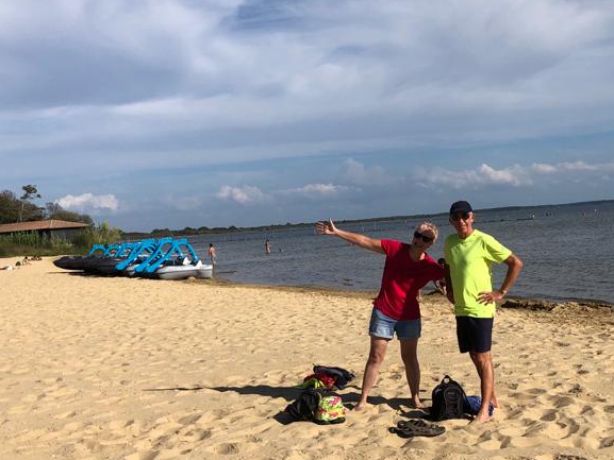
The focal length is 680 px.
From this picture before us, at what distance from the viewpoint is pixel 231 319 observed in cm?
1197

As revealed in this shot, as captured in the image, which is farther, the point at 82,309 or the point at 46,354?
the point at 82,309

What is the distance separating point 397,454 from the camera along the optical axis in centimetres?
434

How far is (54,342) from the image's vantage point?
1013 centimetres

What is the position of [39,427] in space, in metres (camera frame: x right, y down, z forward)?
(-2.17, 1.63, 5.66)

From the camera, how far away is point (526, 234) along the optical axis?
60260 millimetres

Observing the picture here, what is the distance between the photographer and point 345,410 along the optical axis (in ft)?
17.8

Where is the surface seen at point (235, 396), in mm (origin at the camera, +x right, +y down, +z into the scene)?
(-652, 1546, 6247)

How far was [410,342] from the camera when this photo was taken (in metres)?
5.38

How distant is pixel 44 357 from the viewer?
893cm

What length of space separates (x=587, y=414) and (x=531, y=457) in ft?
3.57

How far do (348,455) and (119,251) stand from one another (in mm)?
28727

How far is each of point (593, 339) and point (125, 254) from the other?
2509cm

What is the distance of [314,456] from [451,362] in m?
3.38

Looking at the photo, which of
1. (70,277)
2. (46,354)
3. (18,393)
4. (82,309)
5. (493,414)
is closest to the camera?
(493,414)

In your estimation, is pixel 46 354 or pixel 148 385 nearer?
pixel 148 385

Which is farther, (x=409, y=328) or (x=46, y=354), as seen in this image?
(x=46, y=354)

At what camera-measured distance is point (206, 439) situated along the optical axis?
4.98m

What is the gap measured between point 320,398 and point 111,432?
5.47ft

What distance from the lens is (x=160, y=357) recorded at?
8.55 meters

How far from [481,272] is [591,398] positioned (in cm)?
158

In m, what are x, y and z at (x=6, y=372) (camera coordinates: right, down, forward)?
(-3.42, 1.66, 8.06)

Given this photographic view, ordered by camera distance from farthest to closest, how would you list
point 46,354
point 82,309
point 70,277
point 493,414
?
1. point 70,277
2. point 82,309
3. point 46,354
4. point 493,414
